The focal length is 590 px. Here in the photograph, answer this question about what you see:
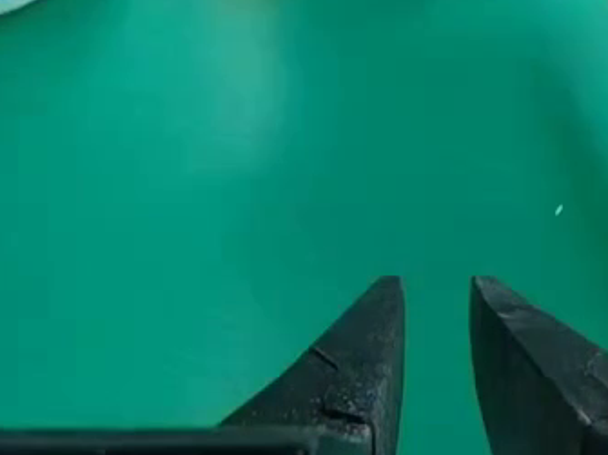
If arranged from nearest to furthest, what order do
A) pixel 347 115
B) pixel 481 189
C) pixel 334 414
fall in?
pixel 334 414 < pixel 481 189 < pixel 347 115

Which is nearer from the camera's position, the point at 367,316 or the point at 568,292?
the point at 367,316

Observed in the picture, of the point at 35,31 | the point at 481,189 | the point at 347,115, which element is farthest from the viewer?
the point at 35,31

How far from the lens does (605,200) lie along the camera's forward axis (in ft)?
1.05

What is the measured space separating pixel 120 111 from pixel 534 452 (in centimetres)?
35.4

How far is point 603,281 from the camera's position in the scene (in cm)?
29.2

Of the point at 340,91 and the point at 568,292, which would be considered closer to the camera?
the point at 568,292

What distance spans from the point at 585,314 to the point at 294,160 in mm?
182

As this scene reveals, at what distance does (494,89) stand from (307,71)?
0.12m

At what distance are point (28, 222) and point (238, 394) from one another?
0.506 ft

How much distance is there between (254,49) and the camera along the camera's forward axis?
407mm

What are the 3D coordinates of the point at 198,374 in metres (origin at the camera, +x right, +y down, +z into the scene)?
(-0.047, 0.068, 0.286)

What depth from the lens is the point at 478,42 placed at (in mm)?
400

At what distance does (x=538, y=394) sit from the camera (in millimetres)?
71

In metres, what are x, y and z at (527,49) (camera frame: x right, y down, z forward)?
(0.155, -0.124, 0.393)

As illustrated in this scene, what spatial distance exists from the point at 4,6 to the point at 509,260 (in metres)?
0.37

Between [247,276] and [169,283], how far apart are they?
0.04 m

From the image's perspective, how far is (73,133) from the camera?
1.232 feet

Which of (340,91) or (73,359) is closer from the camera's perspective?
(73,359)

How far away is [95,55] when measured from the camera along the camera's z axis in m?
0.41

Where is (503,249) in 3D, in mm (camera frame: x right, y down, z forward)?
(107, 12, 308)

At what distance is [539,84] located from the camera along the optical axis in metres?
0.37

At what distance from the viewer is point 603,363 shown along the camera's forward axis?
0.07m
